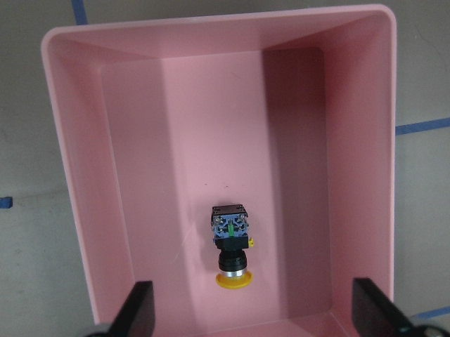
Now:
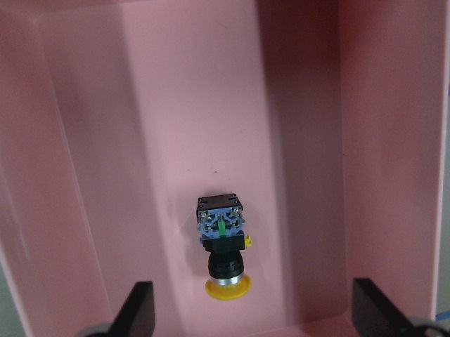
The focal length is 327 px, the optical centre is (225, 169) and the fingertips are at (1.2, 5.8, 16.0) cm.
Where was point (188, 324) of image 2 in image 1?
[199, 313]
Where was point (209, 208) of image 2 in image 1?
[222, 214]
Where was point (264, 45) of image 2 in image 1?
[267, 91]
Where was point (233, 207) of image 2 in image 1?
[240, 214]
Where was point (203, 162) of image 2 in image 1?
[217, 178]
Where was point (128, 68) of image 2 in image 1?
[164, 106]
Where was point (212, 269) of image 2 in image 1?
[222, 263]
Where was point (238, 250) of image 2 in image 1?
[243, 249]
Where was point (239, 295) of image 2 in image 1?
[243, 285]
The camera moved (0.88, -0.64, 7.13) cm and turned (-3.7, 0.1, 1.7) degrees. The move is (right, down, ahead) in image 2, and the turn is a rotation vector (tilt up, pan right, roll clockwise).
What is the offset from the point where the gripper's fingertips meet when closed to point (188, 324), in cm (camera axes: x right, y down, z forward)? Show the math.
Match in image 1: (199, 313)
Lens distortion: small
With the camera's turn undone = (199, 313) rotated by (3.7, -0.1, -1.7) degrees = (203, 289)
Shift in y = 289 - 324 = -35 px
Pixels from centre = 289 - 169 = 120 px
Depth = (focal length · move down - pixels from centre · move ahead) / shift = (327 · (-0.64) - 120 · 7.13) / (-35) = (-209.28 - 855.6) / (-35) = -1064.88 / (-35) = 30.4 cm
Right of the camera = (x - centre x) · depth / focal length = (188 - 225) · 30.4 / 327 = -3.4 cm
Down from the camera = (y - centre y) · depth / focal length = (324 - 169) · 30.4 / 327 = 14.4 cm
Offset = (right, down, depth) - fingertips = (-3.4, 14.4, 30.4) - (1.2, 5.8, 16.0) = (-4.6, 8.6, 14.4) cm
Between the fingers? no
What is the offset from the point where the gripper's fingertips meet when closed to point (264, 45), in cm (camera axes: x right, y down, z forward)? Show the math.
Match in image 1: (267, 91)
Lens distortion: small
With the camera's turn undone = (267, 91) rotated by (3.7, -0.1, -1.7) degrees = (264, 67)
Shift in y = 67 - 45 = 22 px
Pixels from centre = 67 - 169 = -102 px
Depth = (focal length · move down - pixels from centre · move ahead) / shift = (327 · (-0.64) - (-102) · 7.13) / 22 = (-209.28 - (-727.26)) / 22 = 517.98 / 22 = 23.5 cm
Right of the camera = (x - centre x) · depth / focal length = (264 - 225) · 23.5 / 327 = 2.8 cm
Down from the camera = (y - centre y) · depth / focal length = (45 - 169) · 23.5 / 327 = -8.9 cm
Offset = (right, down, depth) - fingertips = (2.8, -8.9, 23.5) - (1.2, 5.8, 16.0) = (1.6, -14.7, 7.5) cm
Between the fingers? no
